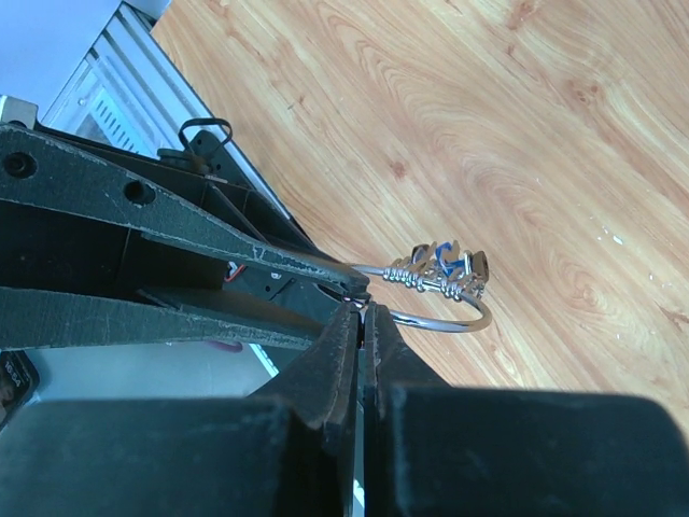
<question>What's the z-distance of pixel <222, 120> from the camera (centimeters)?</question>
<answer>47.3 centimeters</answer>
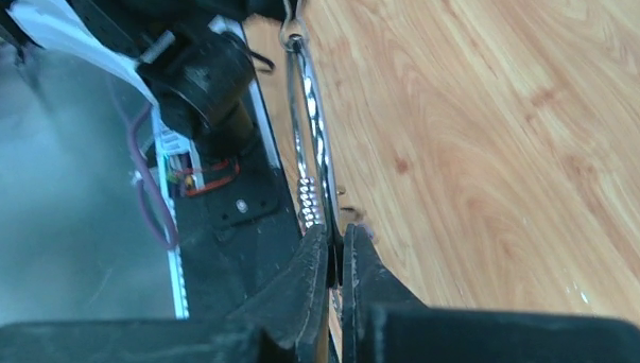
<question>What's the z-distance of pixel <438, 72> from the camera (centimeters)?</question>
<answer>50.6 centimeters</answer>
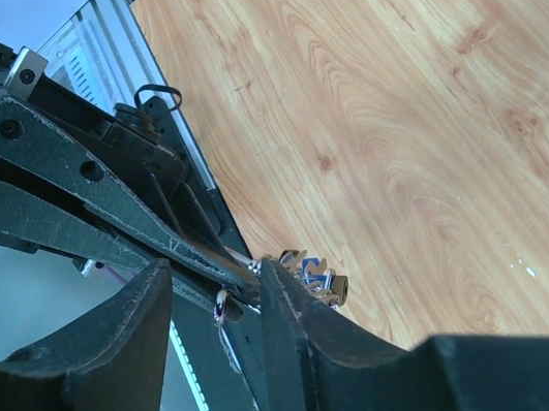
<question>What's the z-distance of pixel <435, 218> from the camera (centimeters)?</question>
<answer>41.9 centimeters</answer>
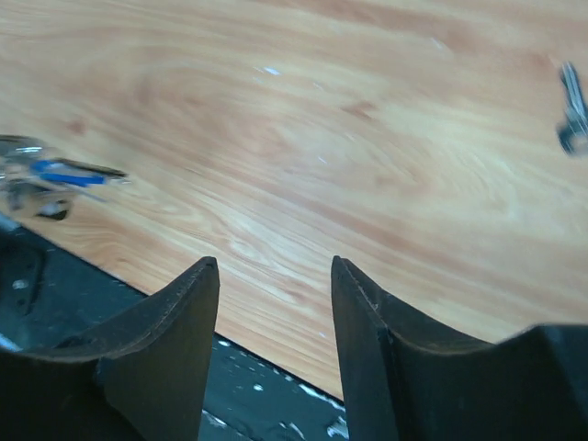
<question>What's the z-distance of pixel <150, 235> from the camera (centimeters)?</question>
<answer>33.9 centimeters</answer>
